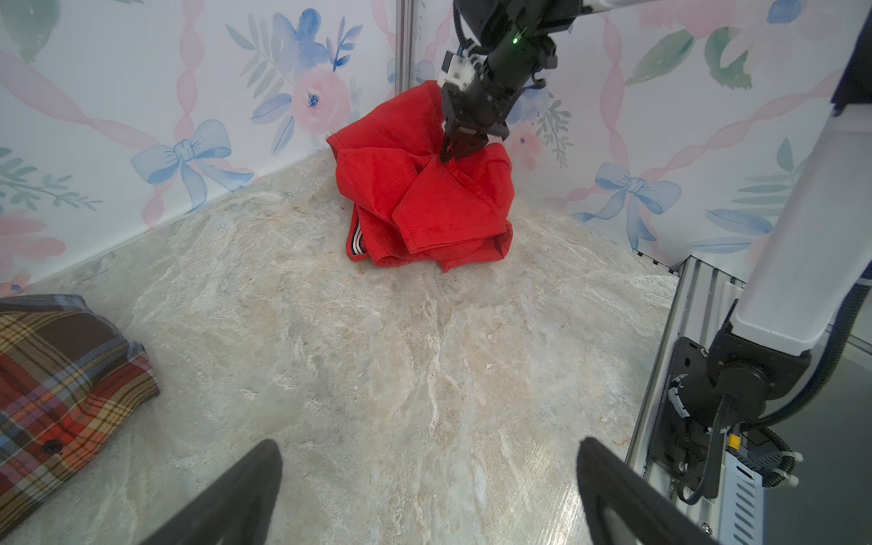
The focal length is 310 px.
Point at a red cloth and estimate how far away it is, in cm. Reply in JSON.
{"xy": [431, 210], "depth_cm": 45.9}
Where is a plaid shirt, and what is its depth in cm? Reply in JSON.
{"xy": [77, 377], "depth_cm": 28.5}
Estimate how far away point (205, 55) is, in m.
0.455
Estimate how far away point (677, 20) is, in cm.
43.3
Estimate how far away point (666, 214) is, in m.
0.573
